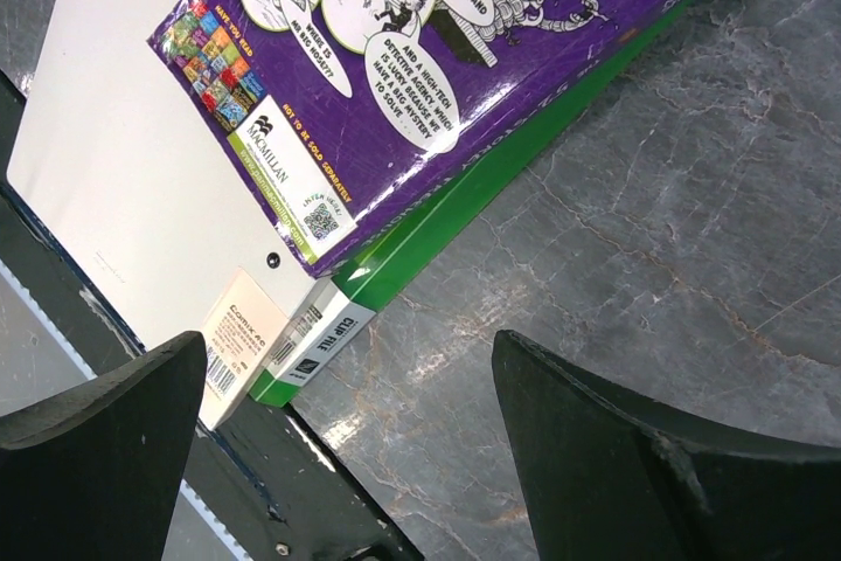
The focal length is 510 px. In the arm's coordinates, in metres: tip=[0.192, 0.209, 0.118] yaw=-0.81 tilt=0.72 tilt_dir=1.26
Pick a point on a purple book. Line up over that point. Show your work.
Purple book: pixel (358, 94)
Where the gripper would land: (437, 261)
Offset right in the image: about -0.021 m
Offset up in the image: about 0.074 m
Image right, in the arm's axes = (cos(yaw), sin(yaw)) = (cos(-0.81), sin(-0.81)) = (0.689, -0.724)
Image up, in the arm's axes = (-sin(yaw), cos(yaw)) = (0.724, 0.689)
Move = offset right * image right + offset up * image up = -0.021 * (0.689, -0.724) + 0.074 * (0.724, 0.689) = (0.039, 0.066) m
New position = tip + move = (0.192, 0.209) + (0.039, 0.066) = (0.231, 0.275) m
Length of the move = sqrt(0.039^2 + 0.066^2) = 0.077 m
Lined up before the move (within 0.02 m)? 0.077 >= 0.02, so no
